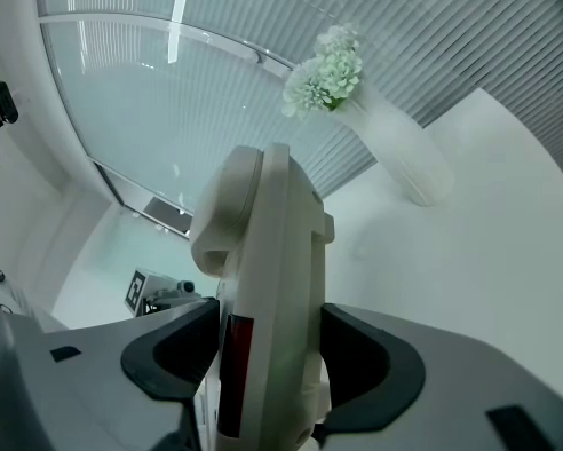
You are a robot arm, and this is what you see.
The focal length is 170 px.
What's the additional depth of the spot at pixel (169, 86) compared with the spot at pixel (391, 95)? Report lengths in inches. Digits only.
3.8

The telephone at (268, 258) — depth? Report lengths in inches. Digits only.
3.1

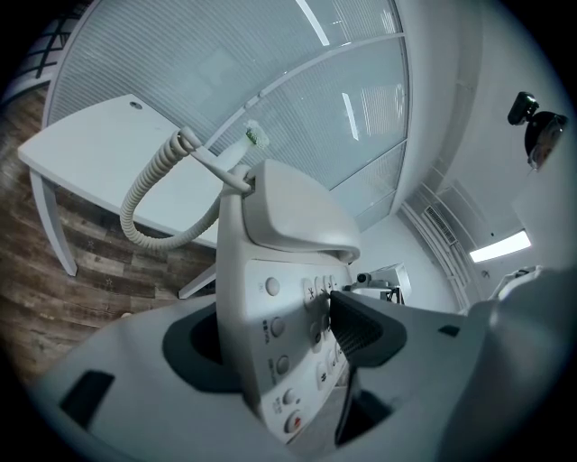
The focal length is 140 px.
What's the additional depth of the spot at pixel (188, 186) compared with the handset at (294, 217)? Report lengths in inches. Digits only.
12.1

The telephone at (280, 316) — depth? Report lengths in inches. Digits only.
2.3

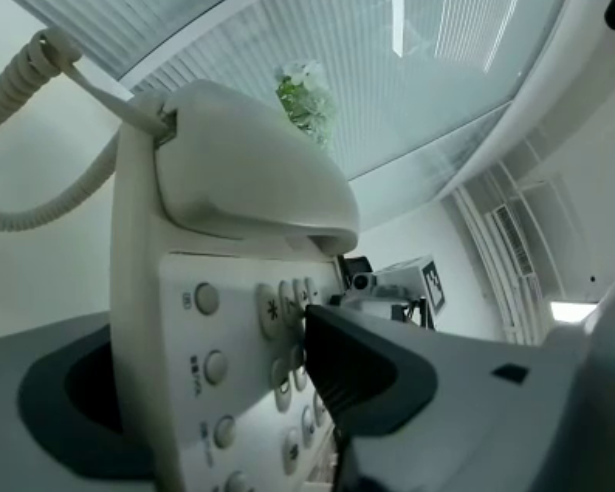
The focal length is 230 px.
What's the additional depth of the spot at pixel (380, 172) compared with the telephone at (217, 334)? Report lengths in inches. Digits only.
49.3

The spot at pixel (417, 254) — depth? Report lengths in inches. Digits only.
130.5

